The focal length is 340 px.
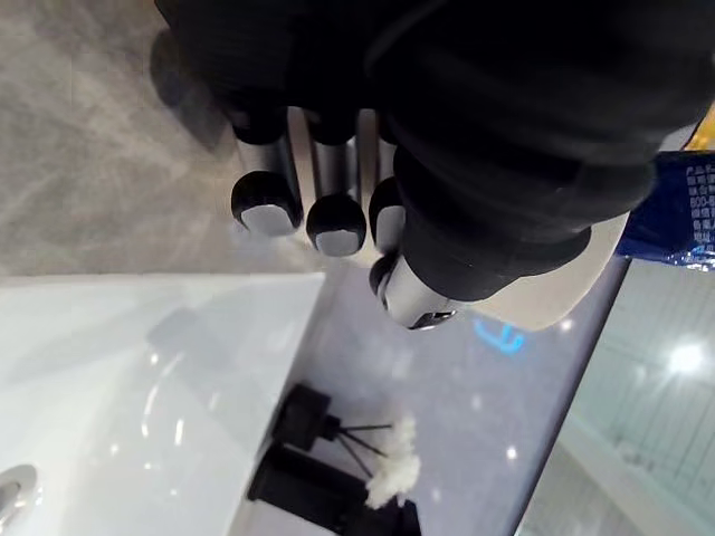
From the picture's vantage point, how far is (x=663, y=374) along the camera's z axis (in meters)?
0.359

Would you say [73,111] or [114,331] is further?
[114,331]

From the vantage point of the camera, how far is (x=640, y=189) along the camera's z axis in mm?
59

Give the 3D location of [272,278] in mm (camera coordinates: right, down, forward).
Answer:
(-72, -1, 255)

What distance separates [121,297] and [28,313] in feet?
0.174

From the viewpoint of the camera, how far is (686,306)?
1.159 feet

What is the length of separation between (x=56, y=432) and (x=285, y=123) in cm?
26.3

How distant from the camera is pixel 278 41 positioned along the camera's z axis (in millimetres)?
66

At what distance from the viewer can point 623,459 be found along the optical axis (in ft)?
1.201

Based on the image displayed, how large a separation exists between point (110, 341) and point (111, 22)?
0.610 ft

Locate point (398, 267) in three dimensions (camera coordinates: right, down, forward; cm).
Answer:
(1.0, -0.4, 10.6)

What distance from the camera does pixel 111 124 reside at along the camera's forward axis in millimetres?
135

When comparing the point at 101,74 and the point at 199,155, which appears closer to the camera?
the point at 101,74

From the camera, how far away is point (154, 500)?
261 mm

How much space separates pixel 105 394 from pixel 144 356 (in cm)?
3.7

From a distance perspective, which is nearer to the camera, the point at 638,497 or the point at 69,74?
the point at 69,74

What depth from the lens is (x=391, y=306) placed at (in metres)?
0.120

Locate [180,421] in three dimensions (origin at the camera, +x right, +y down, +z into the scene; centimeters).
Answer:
(-14.3, 10.9, 25.7)

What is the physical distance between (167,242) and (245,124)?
0.117 meters

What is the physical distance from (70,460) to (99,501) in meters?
0.044

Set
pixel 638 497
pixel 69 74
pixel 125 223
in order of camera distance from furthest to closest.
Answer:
1. pixel 638 497
2. pixel 125 223
3. pixel 69 74

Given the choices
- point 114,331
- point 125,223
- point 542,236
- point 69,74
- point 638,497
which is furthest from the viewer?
point 638,497

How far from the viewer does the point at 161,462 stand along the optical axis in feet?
0.847
